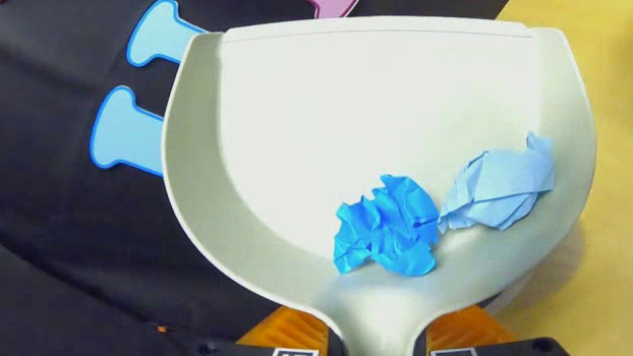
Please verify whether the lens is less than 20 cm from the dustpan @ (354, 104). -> Yes
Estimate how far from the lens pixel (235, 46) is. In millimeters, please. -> About 162 mm.
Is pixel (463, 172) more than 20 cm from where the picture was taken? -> No
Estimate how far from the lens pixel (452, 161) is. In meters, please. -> I'd say 0.14 m.
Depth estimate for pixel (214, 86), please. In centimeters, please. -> Somewhere near 16 cm.
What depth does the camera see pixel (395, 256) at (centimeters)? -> Estimated at 13 cm.
